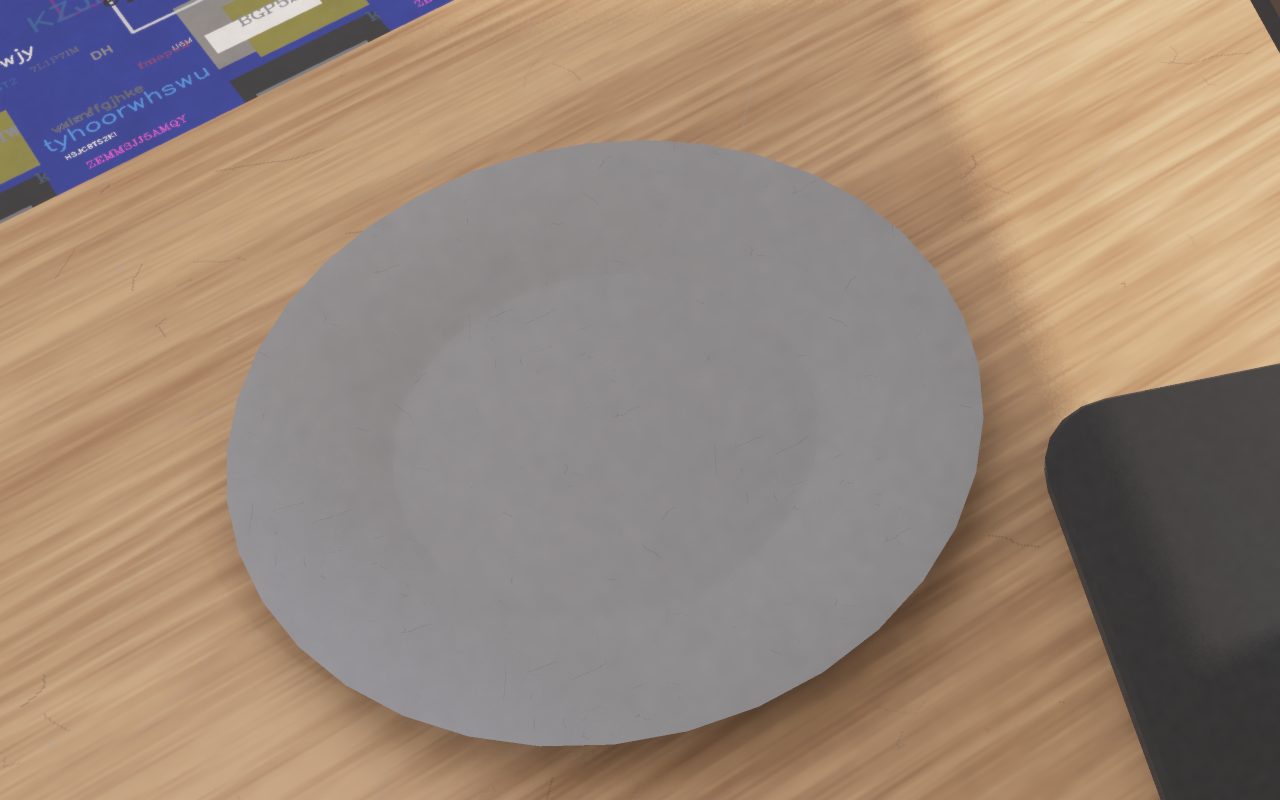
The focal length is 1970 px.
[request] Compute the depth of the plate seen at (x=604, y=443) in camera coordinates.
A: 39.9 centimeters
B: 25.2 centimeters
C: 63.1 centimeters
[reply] C
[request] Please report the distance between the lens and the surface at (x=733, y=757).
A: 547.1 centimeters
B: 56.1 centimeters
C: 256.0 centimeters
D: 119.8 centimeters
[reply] B
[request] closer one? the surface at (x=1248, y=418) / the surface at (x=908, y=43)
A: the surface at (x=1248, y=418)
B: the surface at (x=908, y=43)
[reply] A
